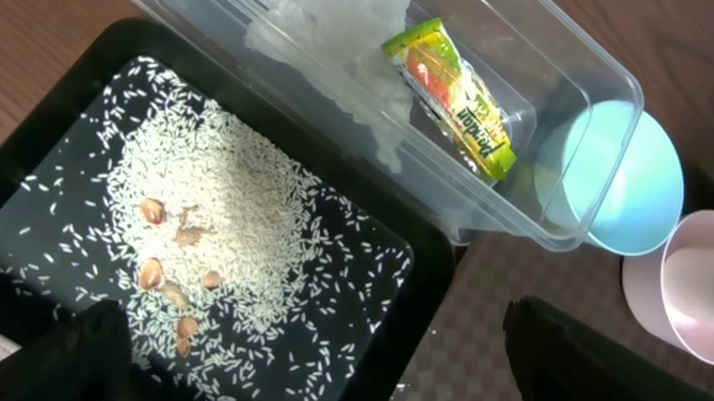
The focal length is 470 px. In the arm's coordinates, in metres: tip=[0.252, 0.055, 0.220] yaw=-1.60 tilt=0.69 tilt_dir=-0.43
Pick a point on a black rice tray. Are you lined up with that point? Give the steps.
Black rice tray: pixel (28, 252)
Going straight down, the gripper lands at: (206, 263)
Error right in the picture: about -0.106 m
Error up in the picture: about 0.007 m
Picture right, in the arm's axes = (cos(yaw), sin(yaw)) = (cos(-1.60), sin(-1.60)) = (-0.029, -1.000)
Picture up, in the arm's axes = (-sin(yaw), cos(yaw)) = (1.000, -0.029)
Move = error right * picture right + error up * picture up = -0.106 * (-0.029, -1.000) + 0.007 * (1.000, -0.029) = (0.010, 0.106) m
Goal = tip + move = (0.252, 0.055) + (0.010, 0.106) = (0.262, 0.161) m
Length of the move = sqrt(0.010^2 + 0.106^2) = 0.106 m
Lined up (within 0.02 m)? 0.106 >= 0.02, so no
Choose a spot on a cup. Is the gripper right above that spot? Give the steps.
Cup: pixel (639, 212)
Going straight down, the gripper lands at: (206, 263)
Error right in the picture: about 0.340 m
Error up in the picture: about 0.039 m
Picture right, in the arm's axes = (cos(yaw), sin(yaw)) = (cos(-1.60), sin(-1.60)) = (-0.029, -1.000)
Picture up, in the arm's axes = (-sin(yaw), cos(yaw)) = (1.000, -0.029)
Move = error right * picture right + error up * picture up = 0.340 * (-0.029, -1.000) + 0.039 * (1.000, -0.029) = (0.029, -0.341) m
Goal = tip + move = (0.252, 0.055) + (0.029, -0.341) = (0.281, -0.286) m
Length of the move = sqrt(0.029^2 + (-0.341)^2) = 0.342 m
Lined up (within 0.02 m)? 0.342 >= 0.02, so no
